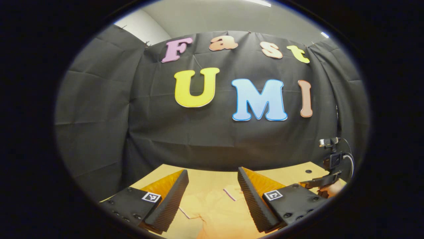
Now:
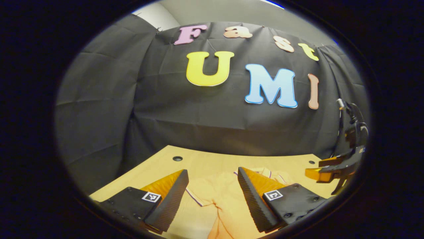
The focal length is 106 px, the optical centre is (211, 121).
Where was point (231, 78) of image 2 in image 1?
[218, 96]
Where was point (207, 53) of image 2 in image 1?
[193, 72]
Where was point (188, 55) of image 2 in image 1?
[175, 75]
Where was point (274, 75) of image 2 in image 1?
[261, 88]
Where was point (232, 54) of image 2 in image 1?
[217, 70]
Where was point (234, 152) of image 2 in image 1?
[226, 168]
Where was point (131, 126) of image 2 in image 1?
[129, 145]
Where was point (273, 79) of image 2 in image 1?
[260, 93]
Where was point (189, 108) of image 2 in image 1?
[179, 128]
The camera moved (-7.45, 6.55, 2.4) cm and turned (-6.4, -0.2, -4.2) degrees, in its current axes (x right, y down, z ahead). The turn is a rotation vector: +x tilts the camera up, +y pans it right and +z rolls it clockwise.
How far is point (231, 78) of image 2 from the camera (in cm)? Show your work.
In image 1: (218, 96)
Lens distortion: too large to triangulate
Depth: about 65.4 cm
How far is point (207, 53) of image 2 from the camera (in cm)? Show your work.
In image 1: (193, 72)
Lens distortion: too large to triangulate
Depth: about 67.5 cm
